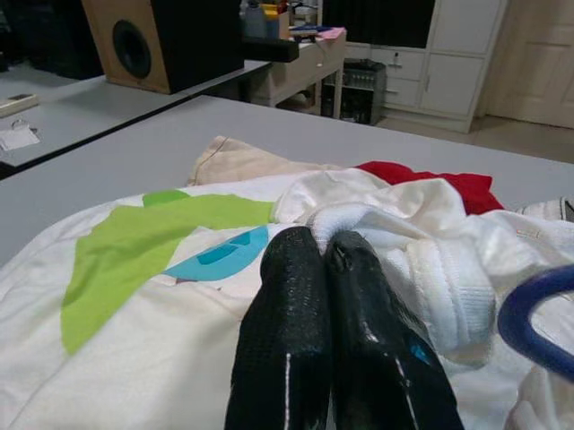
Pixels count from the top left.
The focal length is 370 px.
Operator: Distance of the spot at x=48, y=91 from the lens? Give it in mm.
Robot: 807 millimetres.
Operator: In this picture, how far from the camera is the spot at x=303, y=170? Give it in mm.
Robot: 485 millimetres.
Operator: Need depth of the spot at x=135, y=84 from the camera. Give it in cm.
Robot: 82.0 centimetres.
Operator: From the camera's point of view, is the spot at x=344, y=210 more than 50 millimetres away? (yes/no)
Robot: Yes.
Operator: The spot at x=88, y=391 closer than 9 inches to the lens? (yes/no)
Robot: Yes.
